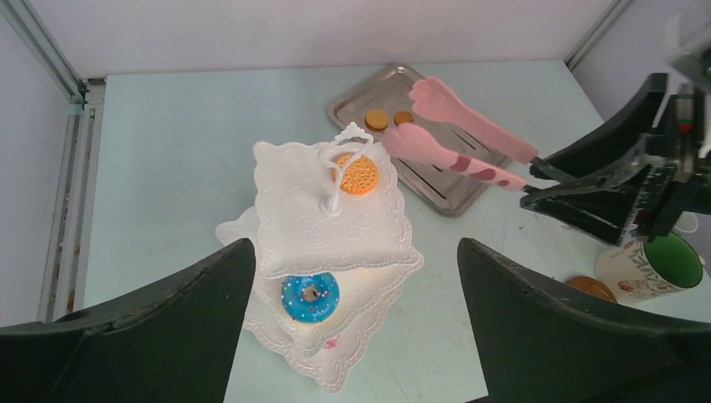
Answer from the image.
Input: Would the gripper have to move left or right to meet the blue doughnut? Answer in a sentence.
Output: In this image, the blue doughnut sits on the gripper's left.
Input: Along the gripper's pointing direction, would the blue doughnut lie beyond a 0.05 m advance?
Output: yes
